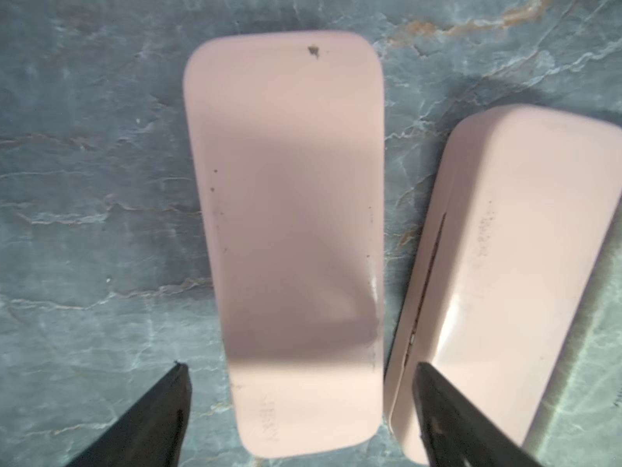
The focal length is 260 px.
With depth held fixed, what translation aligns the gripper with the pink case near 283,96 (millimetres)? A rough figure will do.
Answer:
left: 4 and up: 86
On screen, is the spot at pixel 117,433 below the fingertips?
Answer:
yes
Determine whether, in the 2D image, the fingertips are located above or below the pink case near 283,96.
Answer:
below
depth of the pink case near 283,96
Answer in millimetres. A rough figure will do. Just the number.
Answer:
88
